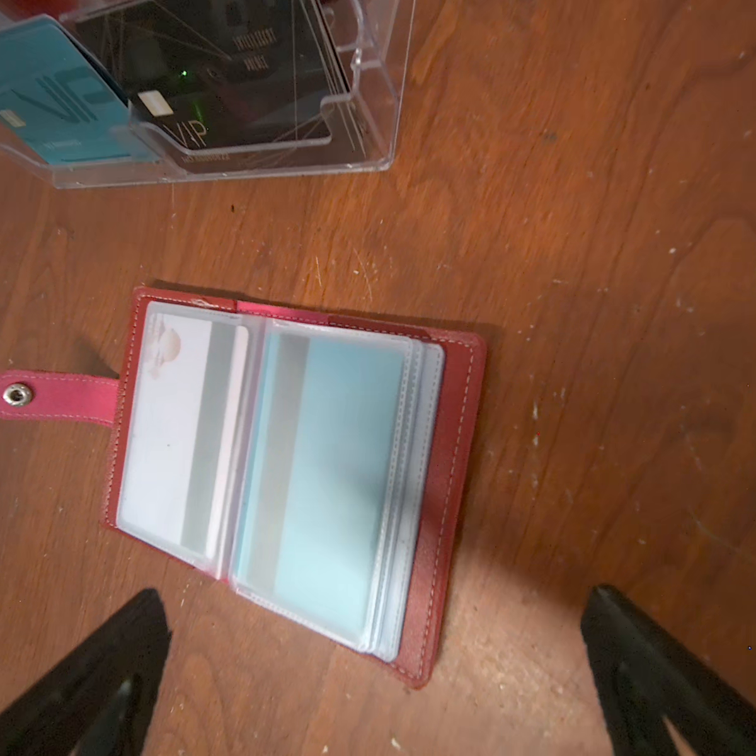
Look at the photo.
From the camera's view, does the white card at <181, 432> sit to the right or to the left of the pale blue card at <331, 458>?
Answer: left
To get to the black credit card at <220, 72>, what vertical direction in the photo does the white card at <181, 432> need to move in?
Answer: up
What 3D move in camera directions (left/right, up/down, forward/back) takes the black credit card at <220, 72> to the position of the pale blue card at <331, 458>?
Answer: right 36 mm, down 120 mm, forward 4 mm
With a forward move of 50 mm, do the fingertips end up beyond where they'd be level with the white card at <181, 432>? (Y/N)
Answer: N
